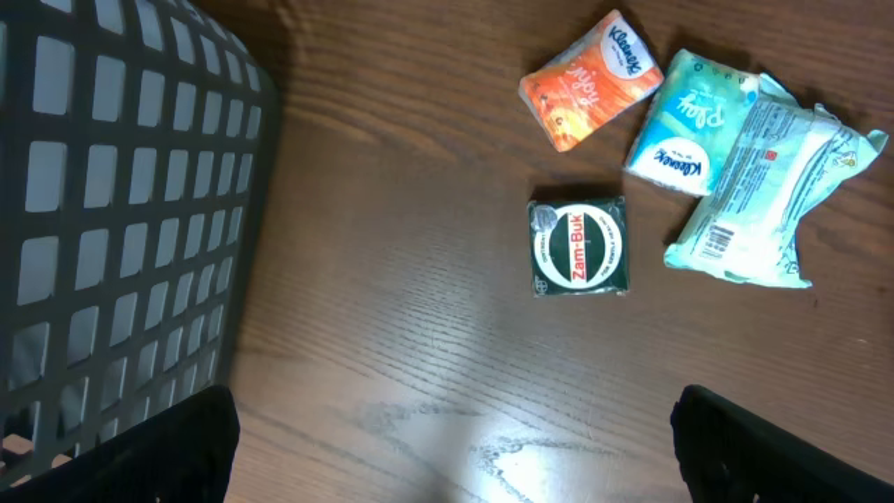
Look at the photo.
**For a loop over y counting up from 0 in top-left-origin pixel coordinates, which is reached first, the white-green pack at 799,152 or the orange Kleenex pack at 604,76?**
The orange Kleenex pack

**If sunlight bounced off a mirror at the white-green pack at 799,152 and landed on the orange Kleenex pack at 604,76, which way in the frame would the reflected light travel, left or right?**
Left

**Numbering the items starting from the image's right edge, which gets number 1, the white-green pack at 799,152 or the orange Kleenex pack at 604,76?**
The white-green pack

